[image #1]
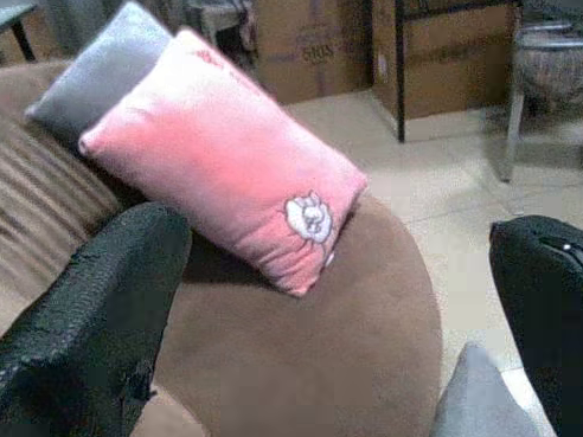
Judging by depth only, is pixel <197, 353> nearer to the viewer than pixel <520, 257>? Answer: No.
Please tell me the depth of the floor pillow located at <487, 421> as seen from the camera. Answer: 57.8 centimetres.
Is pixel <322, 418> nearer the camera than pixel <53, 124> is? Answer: Yes.
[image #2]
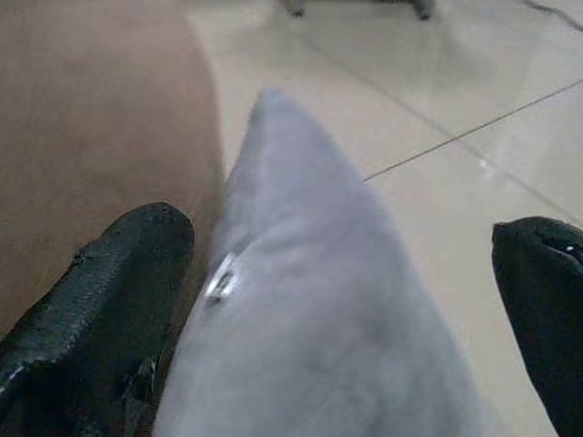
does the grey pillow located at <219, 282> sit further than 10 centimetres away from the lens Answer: Yes.
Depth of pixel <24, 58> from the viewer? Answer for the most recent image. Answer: 28.6 centimetres.
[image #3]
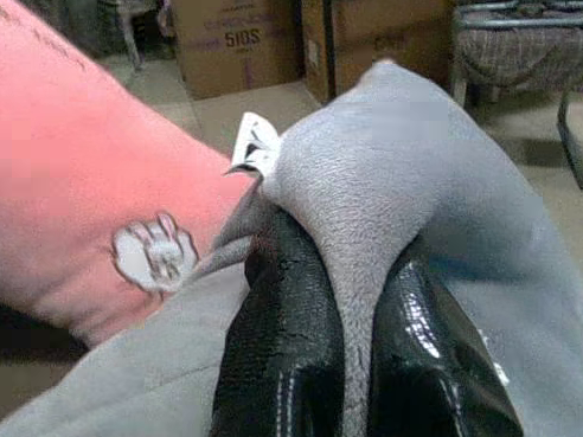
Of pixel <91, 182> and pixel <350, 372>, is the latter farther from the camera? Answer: No.
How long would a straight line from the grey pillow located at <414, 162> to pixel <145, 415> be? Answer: 6.2 centimetres.
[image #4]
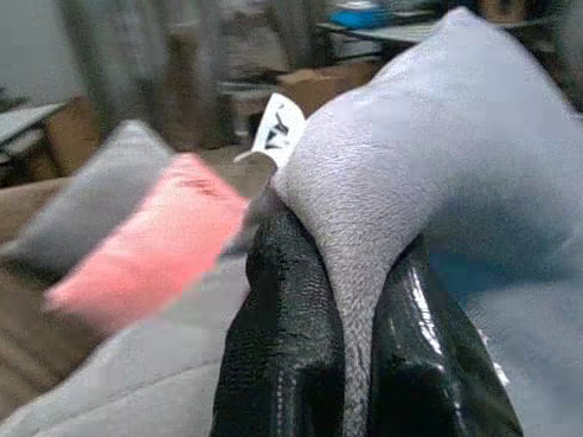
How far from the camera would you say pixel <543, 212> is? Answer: 10.2 centimetres.
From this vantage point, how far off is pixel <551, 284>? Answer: 10.7 centimetres.
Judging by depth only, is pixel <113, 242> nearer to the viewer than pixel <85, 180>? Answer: Yes.
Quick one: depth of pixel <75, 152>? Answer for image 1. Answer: 78.1 centimetres.
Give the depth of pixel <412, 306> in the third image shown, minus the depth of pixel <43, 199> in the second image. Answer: -15.8 centimetres.
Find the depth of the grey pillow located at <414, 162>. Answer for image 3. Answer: 8.2 centimetres.
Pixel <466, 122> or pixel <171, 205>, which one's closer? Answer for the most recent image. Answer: Pixel <466, 122>.
